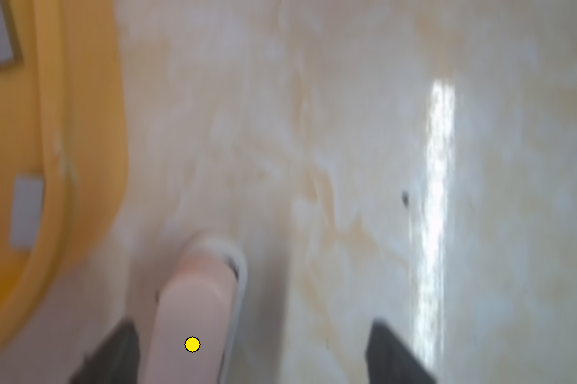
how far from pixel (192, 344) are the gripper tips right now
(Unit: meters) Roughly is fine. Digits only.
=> 0.02
